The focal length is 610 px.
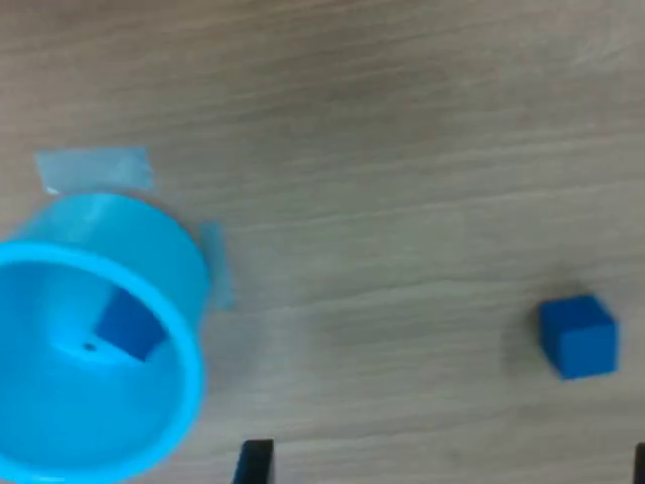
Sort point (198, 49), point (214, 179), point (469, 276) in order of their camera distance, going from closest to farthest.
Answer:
1. point (198, 49)
2. point (214, 179)
3. point (469, 276)

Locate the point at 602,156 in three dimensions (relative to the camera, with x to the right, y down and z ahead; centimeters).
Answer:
(11.6, -3.6, 25.8)

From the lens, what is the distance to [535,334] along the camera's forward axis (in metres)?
0.293

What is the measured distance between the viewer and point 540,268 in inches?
10.97

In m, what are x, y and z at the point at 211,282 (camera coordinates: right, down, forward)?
(-0.049, 0.017, 0.275)

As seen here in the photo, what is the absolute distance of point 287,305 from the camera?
0.924 feet

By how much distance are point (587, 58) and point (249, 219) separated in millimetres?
149

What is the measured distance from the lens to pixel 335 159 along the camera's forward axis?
0.254 metres

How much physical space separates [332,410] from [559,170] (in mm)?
156

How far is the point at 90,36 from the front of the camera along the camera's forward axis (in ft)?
0.759

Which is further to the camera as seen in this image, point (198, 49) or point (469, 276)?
point (469, 276)

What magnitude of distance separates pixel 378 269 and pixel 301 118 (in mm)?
76

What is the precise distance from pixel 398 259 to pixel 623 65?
118 millimetres

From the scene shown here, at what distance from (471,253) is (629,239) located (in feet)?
0.227

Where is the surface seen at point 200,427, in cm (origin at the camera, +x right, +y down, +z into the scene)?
(-6.1, 9.1, 30.9)

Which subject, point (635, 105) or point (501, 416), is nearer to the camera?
point (635, 105)

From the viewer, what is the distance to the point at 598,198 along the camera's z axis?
0.266 meters

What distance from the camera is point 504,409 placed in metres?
0.311

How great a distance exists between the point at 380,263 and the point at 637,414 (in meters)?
0.160

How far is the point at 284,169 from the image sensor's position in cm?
25.5

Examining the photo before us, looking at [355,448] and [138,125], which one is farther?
[355,448]

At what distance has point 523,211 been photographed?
267 millimetres

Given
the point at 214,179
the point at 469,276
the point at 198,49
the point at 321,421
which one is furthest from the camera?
the point at 321,421
